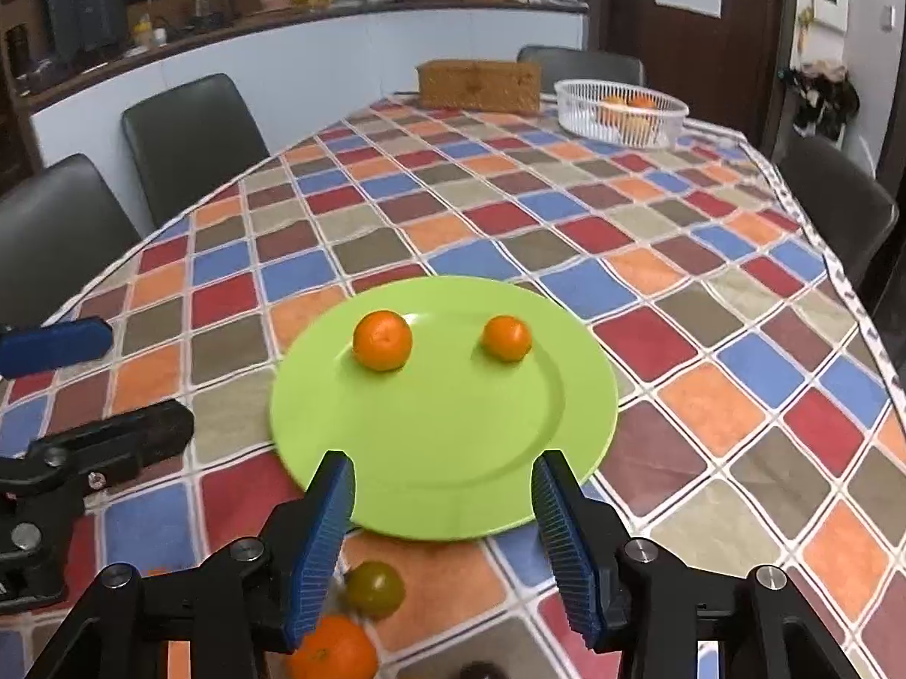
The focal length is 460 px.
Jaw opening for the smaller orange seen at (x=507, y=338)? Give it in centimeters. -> 3.6cm.
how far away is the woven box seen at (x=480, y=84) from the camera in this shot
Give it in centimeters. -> 84.1cm.
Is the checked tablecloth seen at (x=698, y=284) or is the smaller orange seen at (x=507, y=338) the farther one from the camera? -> The checked tablecloth.
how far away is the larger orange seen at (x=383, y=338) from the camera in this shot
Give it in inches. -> 12.0in.
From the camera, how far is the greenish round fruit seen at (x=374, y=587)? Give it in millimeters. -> 187mm.
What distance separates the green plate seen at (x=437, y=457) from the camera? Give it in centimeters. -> 26.2cm.
